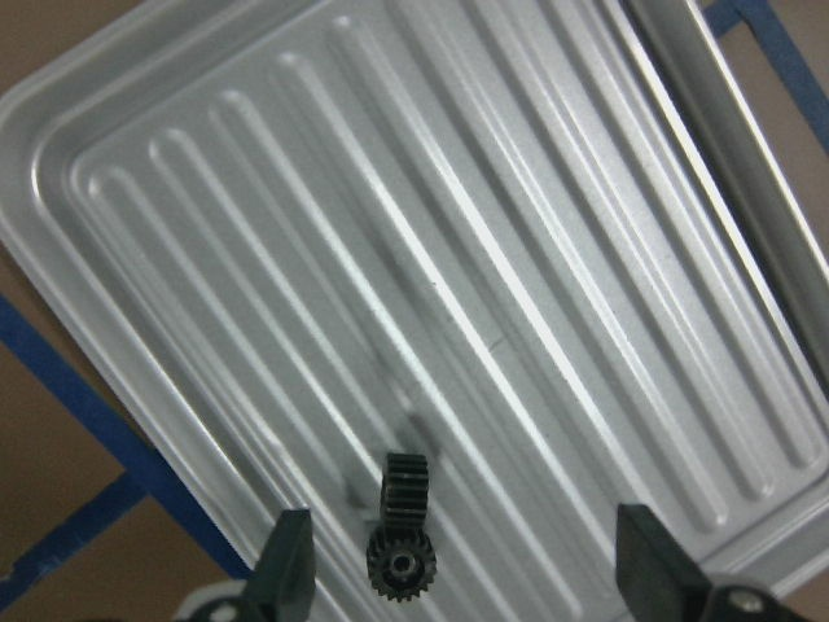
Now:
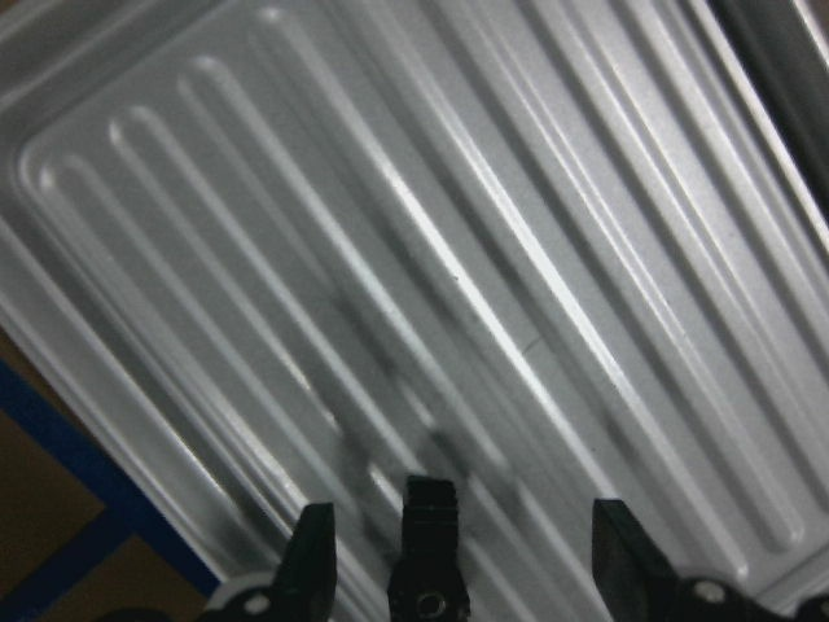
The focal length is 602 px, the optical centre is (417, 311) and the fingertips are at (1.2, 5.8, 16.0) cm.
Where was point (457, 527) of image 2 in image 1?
[427, 497]
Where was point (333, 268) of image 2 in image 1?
[331, 271]
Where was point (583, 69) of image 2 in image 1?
[546, 113]
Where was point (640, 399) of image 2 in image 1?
[588, 393]
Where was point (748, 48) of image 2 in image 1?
[684, 101]
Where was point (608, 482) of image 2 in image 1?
[559, 464]
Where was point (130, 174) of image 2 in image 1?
[164, 185]
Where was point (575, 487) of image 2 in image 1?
[531, 467]
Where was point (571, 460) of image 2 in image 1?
[528, 444]
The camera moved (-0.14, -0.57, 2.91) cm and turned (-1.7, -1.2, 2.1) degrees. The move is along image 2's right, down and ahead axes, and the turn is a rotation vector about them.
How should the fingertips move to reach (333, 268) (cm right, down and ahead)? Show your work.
In image 1: (331, 271)
Lens distortion: small
Without the rotation = (331, 271) rotated by (1.7, 1.2, -2.1) degrees = (342, 256)
Parallax in y = 256 - 268 = -12 px
Pixels from centre = 256 - 311 = -55 px
Depth = (focal length * move down - pixels from centre * move ahead) / parallax = (602 * (-0.57) - (-55) * 2.91) / (-12) = (-343.14 - (-160.05)) / (-12) = -183.09 / (-12) = 15.3 cm
Right of the camera = (x - centre x) * depth / focal length = (333 - 417) * 15.3 / 602 = -2.1 cm
Down from the camera = (y - centre y) * depth / focal length = (268 - 311) * 15.3 / 602 = -1.1 cm
From the fingertips = (right, down, depth) - fingertips = (-2.1, -1.1, 15.3) - (1.2, 5.8, 16.0) = (-3.3, -6.9, -0.7) cm
Between the fingers? no
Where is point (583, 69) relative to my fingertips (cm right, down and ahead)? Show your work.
In image 1: (546, 113)
Lens distortion: small
Without the rotation = (546, 113) rotated by (1.7, 1.2, -2.1) degrees = (553, 87)
Parallax in x = 553 - 583 = -30 px
Pixels from centre = 553 - 417 = 136 px
Depth = (focal length * move right - pixels from centre * move ahead) / parallax = (602 * (-0.14) - 136 * 2.91) / (-30) = (-84.28 - 395.76) / (-30) = -480.04 / (-30) = 16.0 cm
Right of the camera = (x - centre x) * depth / focal length = (583 - 417) * 16.0 / 602 = 4.4 cm
Down from the camera = (y - centre y) * depth / focal length = (69 - 311) * 16.0 / 602 = -6.4 cm
From the fingertips = (right, down, depth) - fingertips = (4.4, -6.4, 16.0) - (1.2, 5.8, 16.0) = (3.2, -12.2, 0.0) cm
Between the fingers? no
